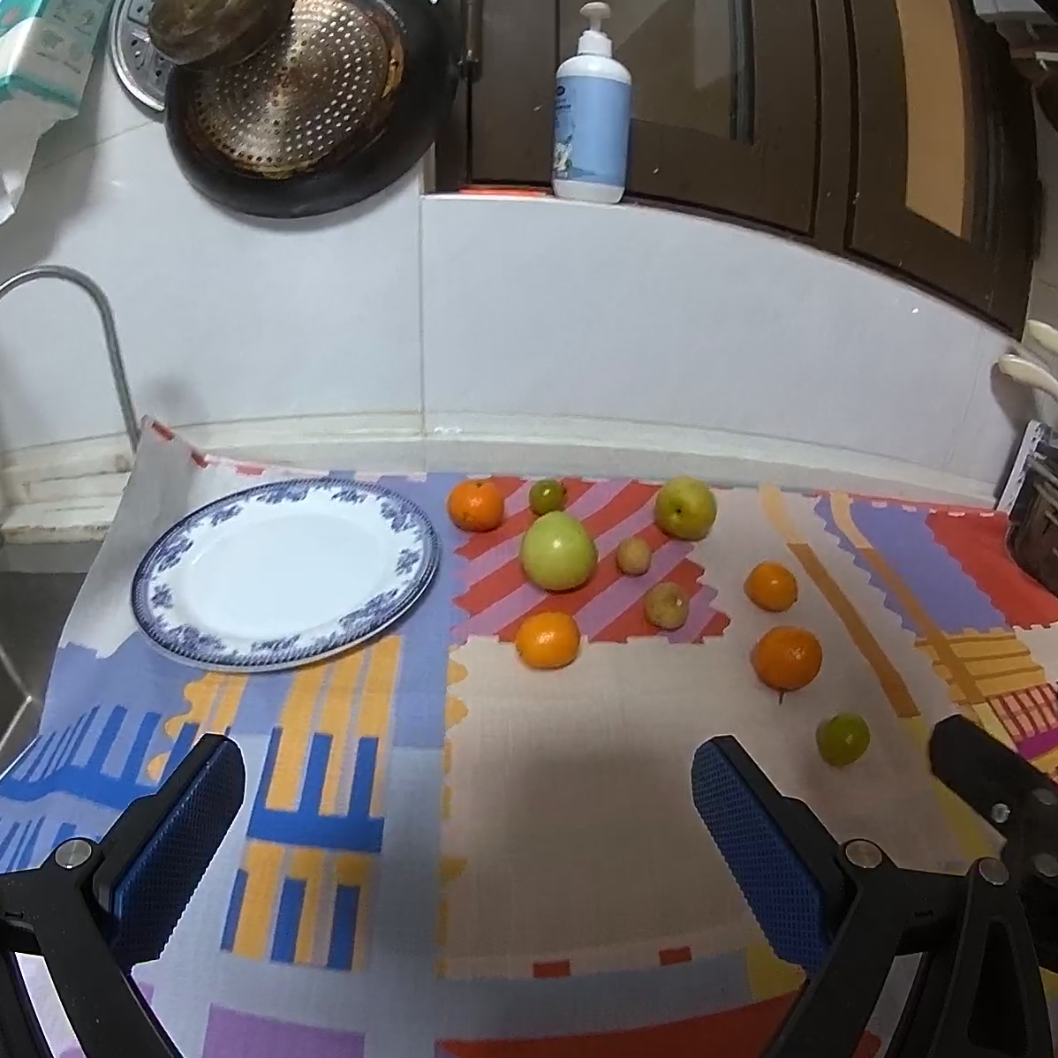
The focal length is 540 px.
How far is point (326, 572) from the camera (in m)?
0.365
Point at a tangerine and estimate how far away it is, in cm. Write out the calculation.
Pixel: (476, 501)
Edge pixels: (447, 505), (503, 505)
Size in the image = 503 - 447 = 56 px
Physical size ≈ 4.2 cm
Distance from the camera = focal length · physical size / size in the image = 540 · 4.2 / 56 = 40.5 cm
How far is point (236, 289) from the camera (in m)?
0.374
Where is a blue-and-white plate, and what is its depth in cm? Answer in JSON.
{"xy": [275, 577], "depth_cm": 36.1}
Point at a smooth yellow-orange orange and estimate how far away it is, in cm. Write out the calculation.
Pixel: (550, 637)
Edge pixels: (515, 640), (579, 640)
Size in the image = 579 - 515 = 64 px
Physical size ≈ 3.6 cm
Distance from the camera = focal length · physical size / size in the image = 540 · 3.6 / 64 = 30.4 cm
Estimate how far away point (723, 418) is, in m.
0.438
